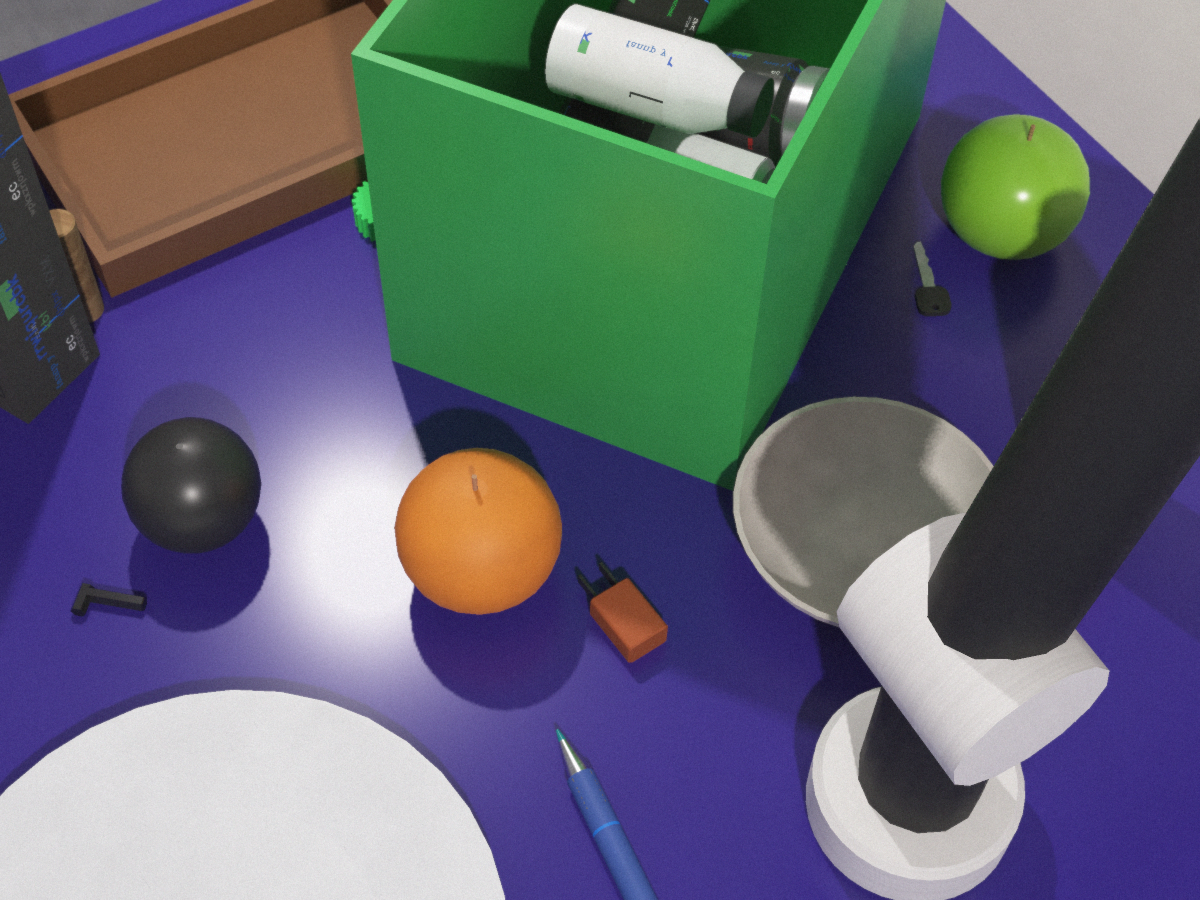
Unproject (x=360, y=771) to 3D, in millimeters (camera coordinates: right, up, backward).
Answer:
(-109, -147, -803)

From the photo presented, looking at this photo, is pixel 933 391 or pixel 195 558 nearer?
pixel 195 558

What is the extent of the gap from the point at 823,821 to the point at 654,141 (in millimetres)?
373

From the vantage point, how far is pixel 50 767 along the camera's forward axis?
800 mm

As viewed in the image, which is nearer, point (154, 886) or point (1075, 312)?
point (154, 886)

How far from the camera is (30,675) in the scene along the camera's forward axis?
84.2 cm

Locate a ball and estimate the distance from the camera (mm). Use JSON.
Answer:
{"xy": [191, 485], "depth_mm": 832}

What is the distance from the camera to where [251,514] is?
862mm

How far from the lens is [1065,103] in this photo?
1.302 meters

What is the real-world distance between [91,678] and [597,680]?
0.242 meters

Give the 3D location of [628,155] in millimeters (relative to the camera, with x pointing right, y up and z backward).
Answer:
(12, 125, -746)

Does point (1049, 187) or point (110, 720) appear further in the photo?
point (1049, 187)

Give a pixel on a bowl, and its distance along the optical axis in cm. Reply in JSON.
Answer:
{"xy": [847, 492], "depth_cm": 90.4}

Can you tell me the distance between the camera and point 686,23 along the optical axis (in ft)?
3.113

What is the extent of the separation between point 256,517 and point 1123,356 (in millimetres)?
493

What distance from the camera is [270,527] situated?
891 millimetres

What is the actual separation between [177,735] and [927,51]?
1.816 ft

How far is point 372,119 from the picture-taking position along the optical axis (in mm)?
802

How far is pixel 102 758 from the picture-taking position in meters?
0.804
